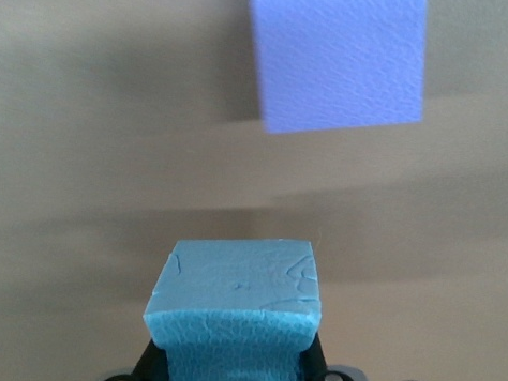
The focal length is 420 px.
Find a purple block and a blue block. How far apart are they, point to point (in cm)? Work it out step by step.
Purple block: pixel (338, 37), depth ~ 15.1 cm
Blue block: pixel (235, 340), depth ~ 13.5 cm
Difference in the image plane ~ 11.1 cm
Depth difference = 15.1 - 13.5 = 1.6 cm
Distance = sqrt(difference in the image plane**2 + depth difference**2) = sqrt(11.1**2 + 1.6**2) = 11.2 cm
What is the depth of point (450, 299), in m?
0.264
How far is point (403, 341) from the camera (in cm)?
28.0
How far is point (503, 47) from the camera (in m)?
0.202
